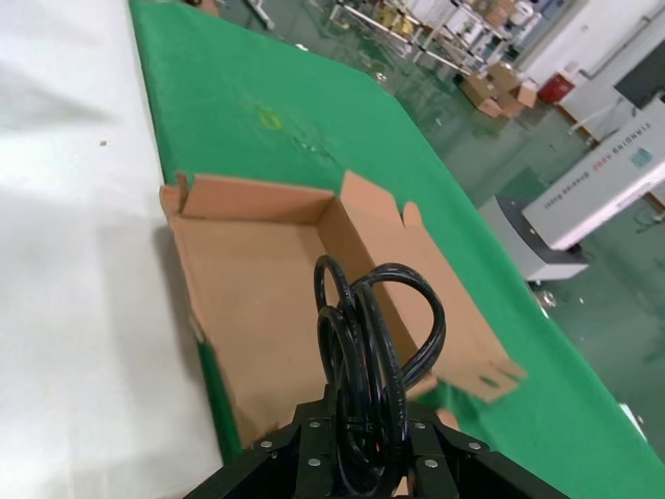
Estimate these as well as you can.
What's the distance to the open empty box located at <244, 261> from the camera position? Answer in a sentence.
The open empty box located at <244, 261> has a depth from the camera of 418 millimetres.

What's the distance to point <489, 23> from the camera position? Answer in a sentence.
Point <489, 23> has a depth from the camera of 4179 millimetres.

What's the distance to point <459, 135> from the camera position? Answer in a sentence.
Point <459, 135> has a depth from the camera of 3696 millimetres.

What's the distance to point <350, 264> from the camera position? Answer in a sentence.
Point <350, 264> has a depth from the camera of 468 millimetres.

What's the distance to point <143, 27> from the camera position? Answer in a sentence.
Point <143, 27> has a depth from the camera of 598 millimetres.

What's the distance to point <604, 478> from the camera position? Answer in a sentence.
Point <604, 478> has a depth from the camera of 492 millimetres.

